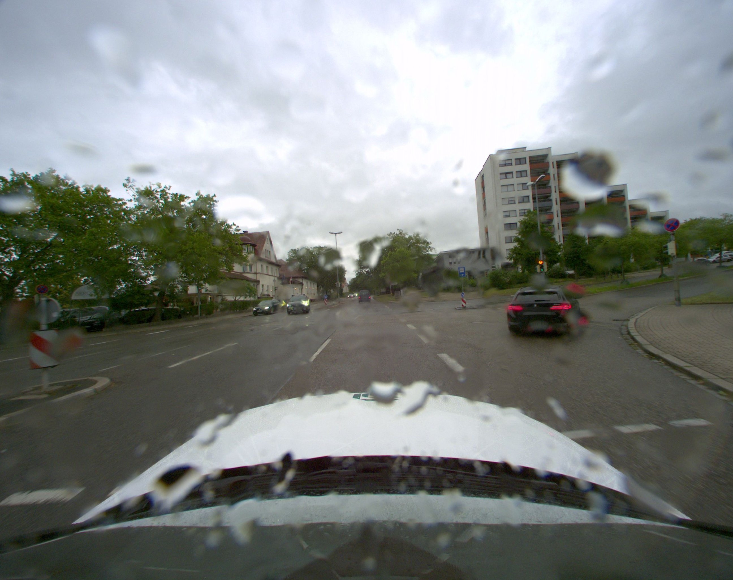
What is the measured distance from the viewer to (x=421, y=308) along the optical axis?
952 inches

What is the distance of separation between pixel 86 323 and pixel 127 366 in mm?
980

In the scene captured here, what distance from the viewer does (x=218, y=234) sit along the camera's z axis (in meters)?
24.4

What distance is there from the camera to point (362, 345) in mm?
8053

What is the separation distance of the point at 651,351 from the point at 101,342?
10.8 m

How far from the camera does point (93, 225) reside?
19699 mm

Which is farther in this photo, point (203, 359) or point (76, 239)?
point (76, 239)

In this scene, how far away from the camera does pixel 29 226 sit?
62.4 ft

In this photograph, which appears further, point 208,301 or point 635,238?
point 208,301

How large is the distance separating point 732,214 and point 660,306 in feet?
128

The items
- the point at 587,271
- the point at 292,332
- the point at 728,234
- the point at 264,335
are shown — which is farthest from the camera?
the point at 587,271

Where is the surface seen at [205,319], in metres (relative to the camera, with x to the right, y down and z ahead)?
(-15.11, 2.83, 24.98)

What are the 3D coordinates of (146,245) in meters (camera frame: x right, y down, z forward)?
(-16.60, -3.08, 20.18)

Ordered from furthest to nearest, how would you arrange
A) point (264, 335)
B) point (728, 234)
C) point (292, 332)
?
point (728, 234) → point (292, 332) → point (264, 335)

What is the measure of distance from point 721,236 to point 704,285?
56.2ft

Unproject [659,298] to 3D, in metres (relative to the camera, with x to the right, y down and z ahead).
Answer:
(17.61, 0.63, 16.80)

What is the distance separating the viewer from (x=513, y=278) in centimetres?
4480

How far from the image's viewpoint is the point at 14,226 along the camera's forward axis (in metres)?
18.2

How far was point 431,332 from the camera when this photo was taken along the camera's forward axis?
32.6ft

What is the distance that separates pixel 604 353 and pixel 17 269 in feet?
112

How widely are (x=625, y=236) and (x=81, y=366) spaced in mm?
36919

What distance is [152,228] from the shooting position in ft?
70.8

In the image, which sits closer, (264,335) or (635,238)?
(264,335)
